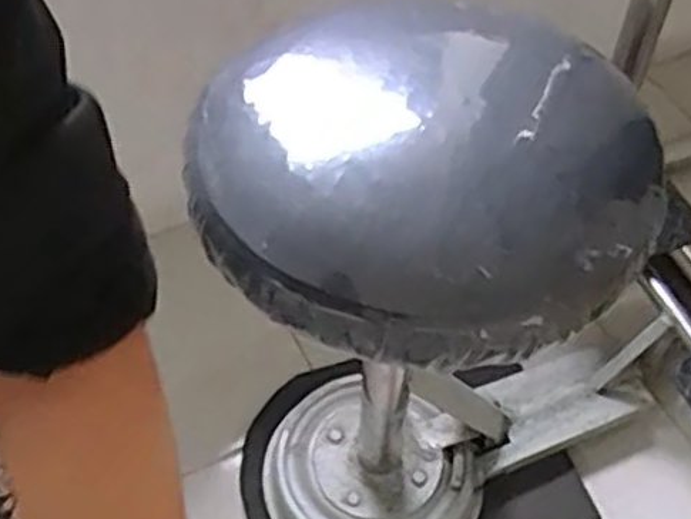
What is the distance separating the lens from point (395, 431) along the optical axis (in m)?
0.98

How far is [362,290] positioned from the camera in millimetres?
537

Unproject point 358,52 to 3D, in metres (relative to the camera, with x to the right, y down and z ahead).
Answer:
(0.012, -0.167, 0.719)

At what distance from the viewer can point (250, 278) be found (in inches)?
22.21

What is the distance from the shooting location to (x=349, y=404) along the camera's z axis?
106.5 centimetres

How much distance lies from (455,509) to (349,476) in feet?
0.43

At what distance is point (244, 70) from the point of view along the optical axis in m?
0.65

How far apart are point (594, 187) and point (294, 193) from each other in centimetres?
20.4

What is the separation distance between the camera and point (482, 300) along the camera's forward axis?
0.54 metres

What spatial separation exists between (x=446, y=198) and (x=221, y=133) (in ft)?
0.53

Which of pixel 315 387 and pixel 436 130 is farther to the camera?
pixel 315 387

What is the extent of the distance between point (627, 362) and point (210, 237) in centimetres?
67.7

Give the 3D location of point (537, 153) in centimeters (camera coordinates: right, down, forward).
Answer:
(13.3, -7.3, 60.0)

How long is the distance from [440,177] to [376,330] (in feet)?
0.35

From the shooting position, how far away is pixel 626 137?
2.069ft

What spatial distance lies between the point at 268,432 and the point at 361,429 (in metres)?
0.12

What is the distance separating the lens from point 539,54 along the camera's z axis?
0.65 m

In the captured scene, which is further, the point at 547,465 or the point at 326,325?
the point at 547,465

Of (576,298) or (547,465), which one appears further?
(547,465)

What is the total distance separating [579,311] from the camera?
549 mm

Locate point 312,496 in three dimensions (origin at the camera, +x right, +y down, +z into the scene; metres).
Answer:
(-0.036, 0.276, 1.017)
